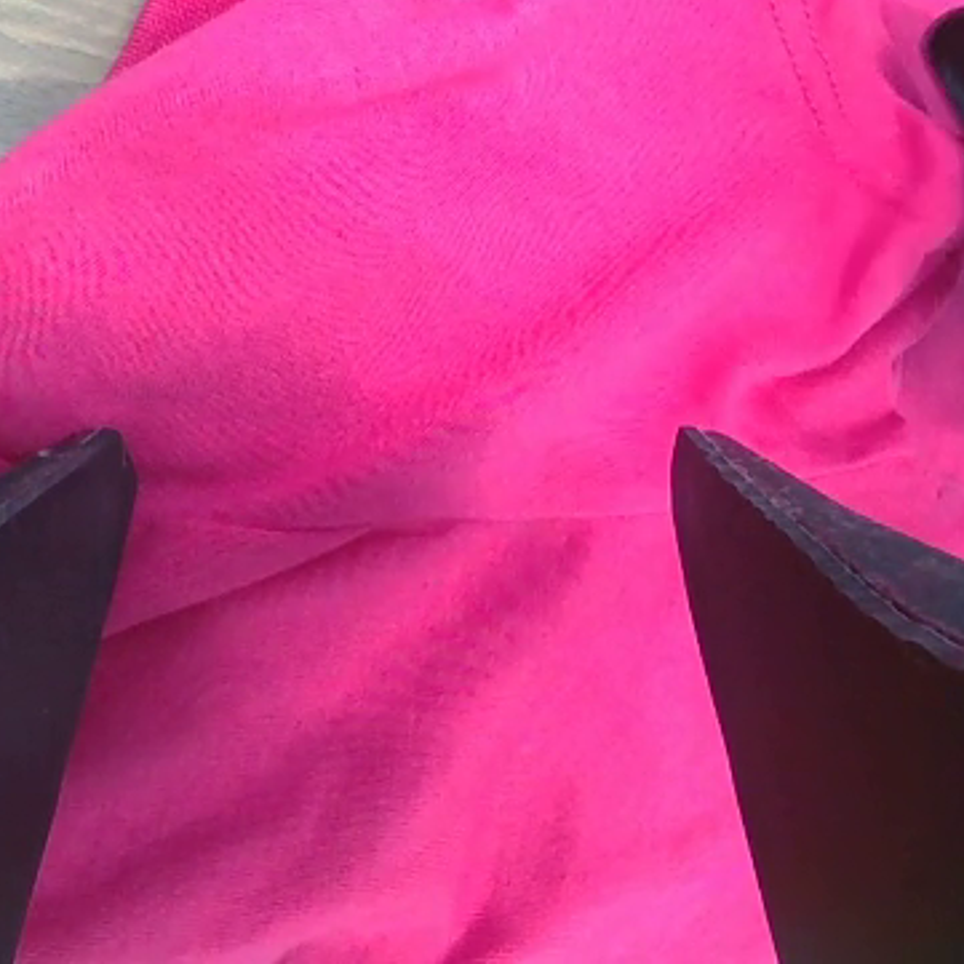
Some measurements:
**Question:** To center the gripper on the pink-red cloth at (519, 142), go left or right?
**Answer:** right

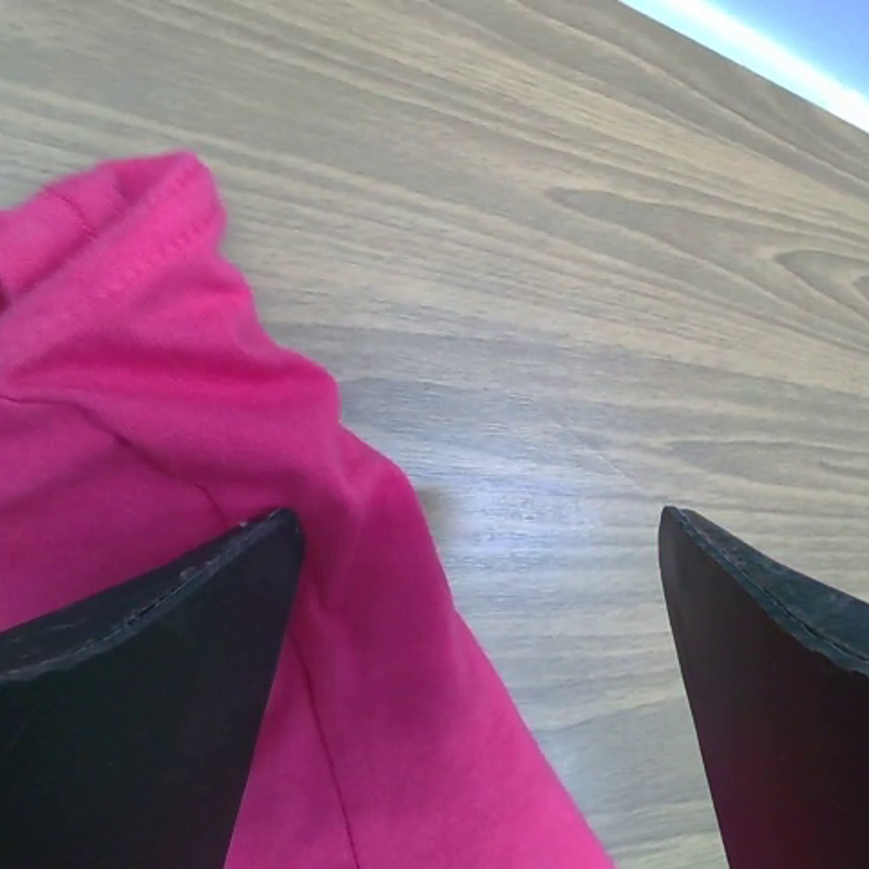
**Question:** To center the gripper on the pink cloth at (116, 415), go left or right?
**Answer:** left

